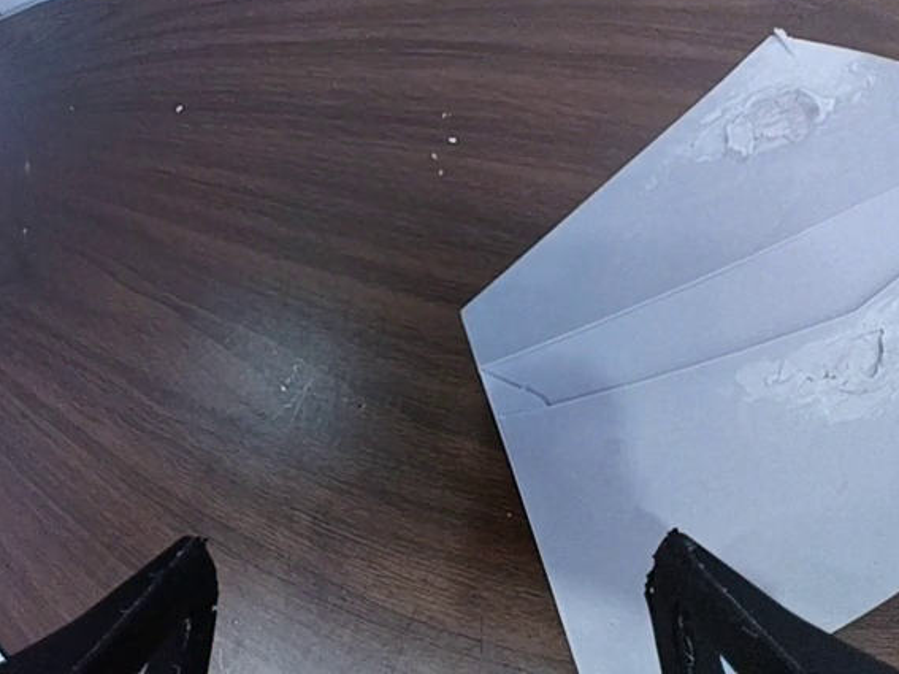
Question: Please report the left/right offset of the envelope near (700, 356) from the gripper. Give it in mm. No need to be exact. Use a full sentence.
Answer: The horizontal offset in the image from the tool tip to the envelope near (700, 356) is 73 millimetres right.

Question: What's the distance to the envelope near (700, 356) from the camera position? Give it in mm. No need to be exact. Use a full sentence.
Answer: The envelope near (700, 356) sits 134 millimetres from the camera.

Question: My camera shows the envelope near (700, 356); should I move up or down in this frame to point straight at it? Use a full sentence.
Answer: In the wrist camera image, pointing straight at the envelope near (700, 356) requires the gripper to move up.

